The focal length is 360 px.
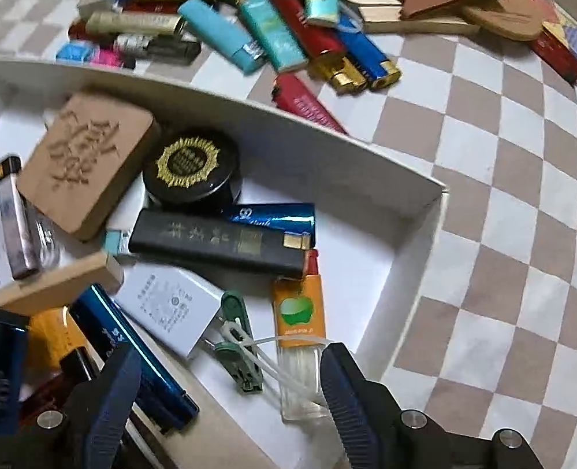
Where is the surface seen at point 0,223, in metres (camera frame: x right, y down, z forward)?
(-0.188, -0.011, 0.180)

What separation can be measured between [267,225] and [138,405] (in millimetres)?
105

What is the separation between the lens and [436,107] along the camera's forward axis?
0.201 m

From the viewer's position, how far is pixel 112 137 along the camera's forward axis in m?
0.162

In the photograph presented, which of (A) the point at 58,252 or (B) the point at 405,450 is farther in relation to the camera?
(A) the point at 58,252

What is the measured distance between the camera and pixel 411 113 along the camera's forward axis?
0.658 ft

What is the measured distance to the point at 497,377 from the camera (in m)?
0.158

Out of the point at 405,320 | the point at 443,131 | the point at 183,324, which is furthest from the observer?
the point at 443,131

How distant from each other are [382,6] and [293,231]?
18.3 cm

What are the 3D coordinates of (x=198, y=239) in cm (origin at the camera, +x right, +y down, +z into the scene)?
(-3.8, 0.2, 15.0)

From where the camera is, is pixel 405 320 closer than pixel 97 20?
Yes

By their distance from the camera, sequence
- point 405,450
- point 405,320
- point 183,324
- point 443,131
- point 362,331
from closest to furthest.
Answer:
point 405,450 < point 405,320 < point 183,324 < point 362,331 < point 443,131

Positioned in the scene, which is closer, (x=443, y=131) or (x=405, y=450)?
(x=405, y=450)

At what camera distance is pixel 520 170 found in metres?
0.190

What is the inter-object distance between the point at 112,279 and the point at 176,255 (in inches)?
1.71

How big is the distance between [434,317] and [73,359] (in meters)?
0.184

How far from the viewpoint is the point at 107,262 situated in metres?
0.159

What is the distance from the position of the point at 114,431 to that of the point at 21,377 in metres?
0.093

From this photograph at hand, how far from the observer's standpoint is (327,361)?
0.356ft

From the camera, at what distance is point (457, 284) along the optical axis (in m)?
0.173

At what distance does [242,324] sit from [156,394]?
5.1 cm

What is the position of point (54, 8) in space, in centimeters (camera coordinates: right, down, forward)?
(-21.4, -22.8, 23.9)

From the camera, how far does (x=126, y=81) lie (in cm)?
15.5
